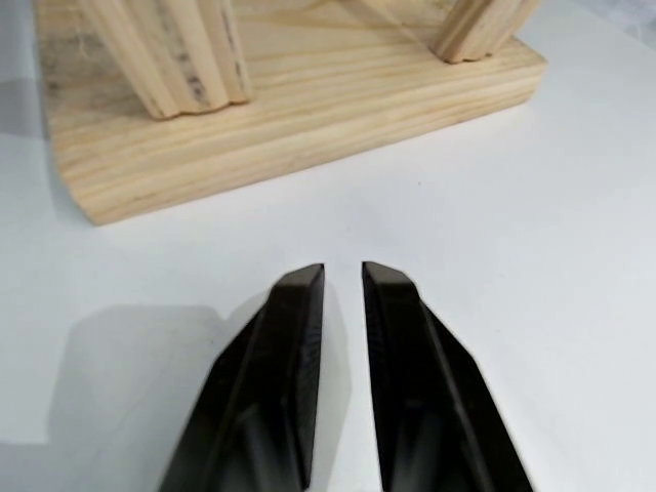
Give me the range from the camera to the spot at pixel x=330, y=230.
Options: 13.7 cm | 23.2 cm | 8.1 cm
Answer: 13.7 cm
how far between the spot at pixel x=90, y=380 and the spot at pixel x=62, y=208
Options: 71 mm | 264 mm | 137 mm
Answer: 71 mm
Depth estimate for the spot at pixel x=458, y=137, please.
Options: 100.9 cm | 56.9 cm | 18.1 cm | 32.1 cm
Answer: 18.1 cm
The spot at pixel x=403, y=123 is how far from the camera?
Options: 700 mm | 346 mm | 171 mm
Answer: 171 mm
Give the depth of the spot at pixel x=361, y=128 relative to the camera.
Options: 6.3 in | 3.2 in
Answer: 6.3 in
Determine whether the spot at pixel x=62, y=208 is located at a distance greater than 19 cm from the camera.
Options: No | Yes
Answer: No
